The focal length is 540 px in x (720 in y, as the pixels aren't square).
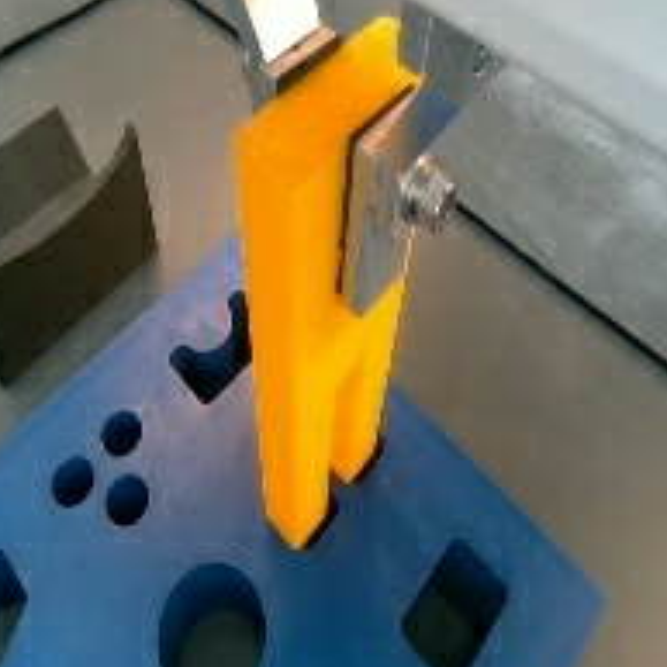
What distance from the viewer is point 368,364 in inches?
7.21

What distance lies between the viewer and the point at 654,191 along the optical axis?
34.9 cm

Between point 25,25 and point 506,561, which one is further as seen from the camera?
point 25,25

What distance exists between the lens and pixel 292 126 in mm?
120

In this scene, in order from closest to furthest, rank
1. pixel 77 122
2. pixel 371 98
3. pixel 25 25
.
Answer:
pixel 371 98, pixel 77 122, pixel 25 25

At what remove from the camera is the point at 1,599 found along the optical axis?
24.1cm

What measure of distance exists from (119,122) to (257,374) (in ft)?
1.072

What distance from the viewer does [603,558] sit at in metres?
0.290

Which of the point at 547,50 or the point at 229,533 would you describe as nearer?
the point at 547,50

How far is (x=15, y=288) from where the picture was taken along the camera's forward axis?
28.4 cm

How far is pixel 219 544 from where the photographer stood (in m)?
0.225

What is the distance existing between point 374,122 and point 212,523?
0.157 metres

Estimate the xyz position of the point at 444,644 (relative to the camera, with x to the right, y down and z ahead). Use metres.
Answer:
(0.053, 0.113, 0.261)

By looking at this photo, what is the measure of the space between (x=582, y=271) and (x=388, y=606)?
23.2 cm

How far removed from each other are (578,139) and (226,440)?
0.276m

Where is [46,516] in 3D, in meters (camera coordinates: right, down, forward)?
(-0.124, 0.059, 0.223)

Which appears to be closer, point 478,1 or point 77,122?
point 478,1

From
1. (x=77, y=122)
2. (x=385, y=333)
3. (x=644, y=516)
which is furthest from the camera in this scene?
(x=77, y=122)

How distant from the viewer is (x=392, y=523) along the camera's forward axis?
0.236m

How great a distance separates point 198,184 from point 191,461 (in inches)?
8.00

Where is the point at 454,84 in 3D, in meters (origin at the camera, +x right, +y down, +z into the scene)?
(0.023, -0.035, 0.104)

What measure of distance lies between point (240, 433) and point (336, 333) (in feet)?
0.367

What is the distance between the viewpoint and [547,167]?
0.375 meters
